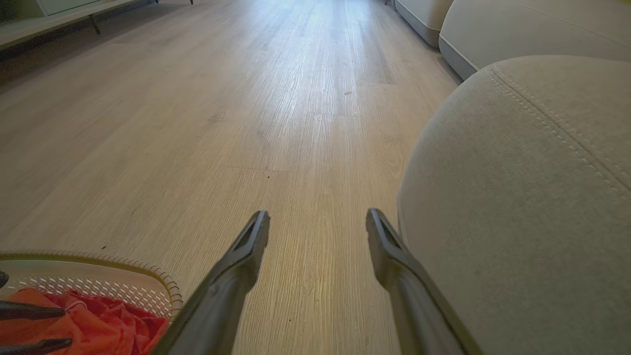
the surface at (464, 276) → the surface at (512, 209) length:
7.3 centimeters
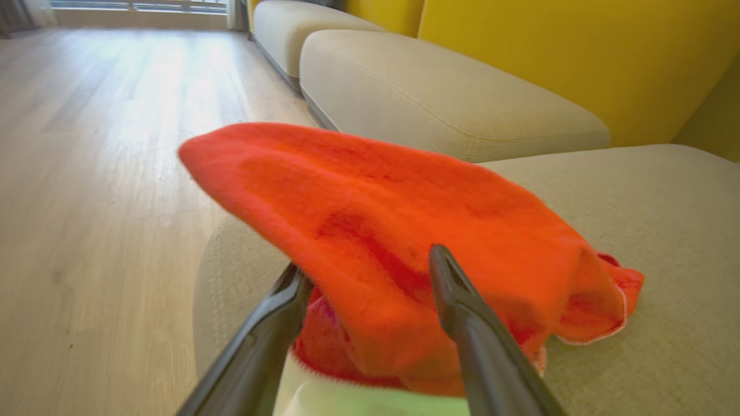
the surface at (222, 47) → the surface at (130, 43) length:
63.5 centimeters
